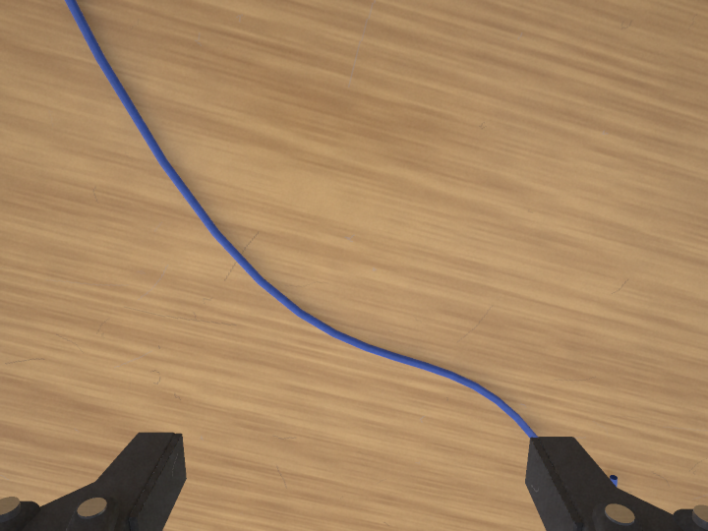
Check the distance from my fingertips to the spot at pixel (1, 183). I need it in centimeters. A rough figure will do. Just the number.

19

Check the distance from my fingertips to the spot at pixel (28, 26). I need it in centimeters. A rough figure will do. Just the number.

20

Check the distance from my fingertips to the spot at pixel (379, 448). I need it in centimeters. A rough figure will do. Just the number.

15

